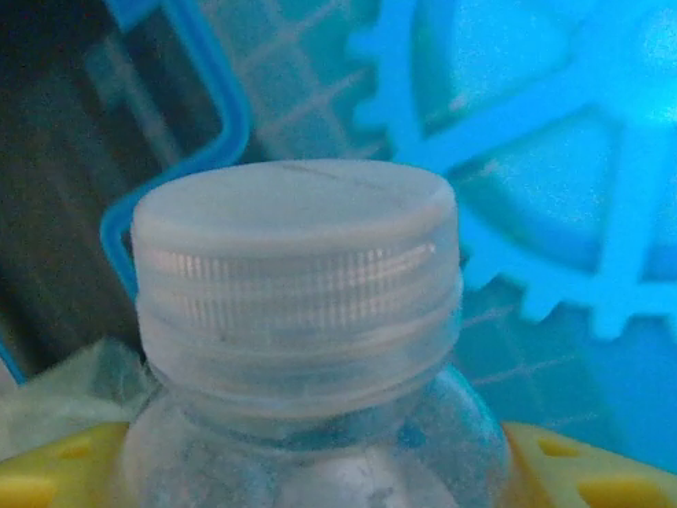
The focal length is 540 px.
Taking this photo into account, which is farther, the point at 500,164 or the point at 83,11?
the point at 83,11

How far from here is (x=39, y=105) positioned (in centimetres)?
35.0

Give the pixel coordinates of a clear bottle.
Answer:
(298, 332)

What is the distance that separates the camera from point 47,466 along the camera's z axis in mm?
72

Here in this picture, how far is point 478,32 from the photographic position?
10.33 inches

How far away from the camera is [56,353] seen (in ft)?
1.39

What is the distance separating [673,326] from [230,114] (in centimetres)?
26.4

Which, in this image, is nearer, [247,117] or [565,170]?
[565,170]

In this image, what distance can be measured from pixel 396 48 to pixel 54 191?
25.7cm

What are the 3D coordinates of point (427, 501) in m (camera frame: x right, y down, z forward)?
(0.010, 0.027, 0.060)

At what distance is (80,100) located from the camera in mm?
340

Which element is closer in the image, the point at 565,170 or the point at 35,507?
the point at 35,507

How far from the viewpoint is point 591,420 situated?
0.31 m

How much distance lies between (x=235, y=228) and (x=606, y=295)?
27.3cm

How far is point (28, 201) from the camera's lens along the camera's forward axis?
0.38 m

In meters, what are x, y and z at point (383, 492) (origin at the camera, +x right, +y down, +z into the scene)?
(0.005, 0.026, 0.058)

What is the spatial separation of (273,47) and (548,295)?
0.658ft

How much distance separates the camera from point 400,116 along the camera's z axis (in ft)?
0.94
